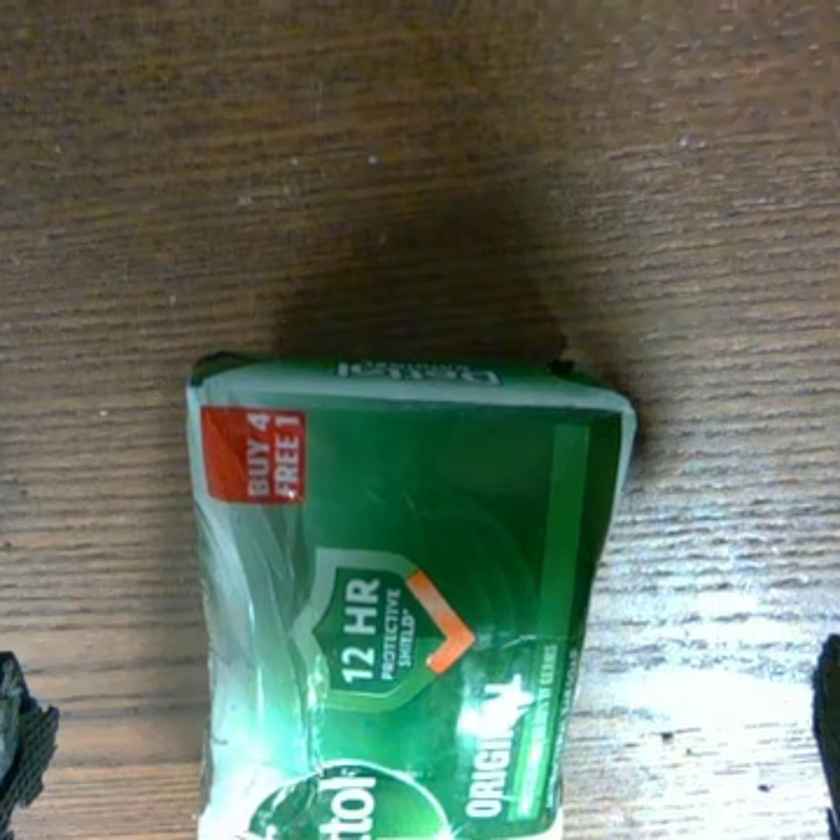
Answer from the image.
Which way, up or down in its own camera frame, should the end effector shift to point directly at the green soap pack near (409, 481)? up
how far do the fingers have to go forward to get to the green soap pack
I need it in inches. 0.3 inches
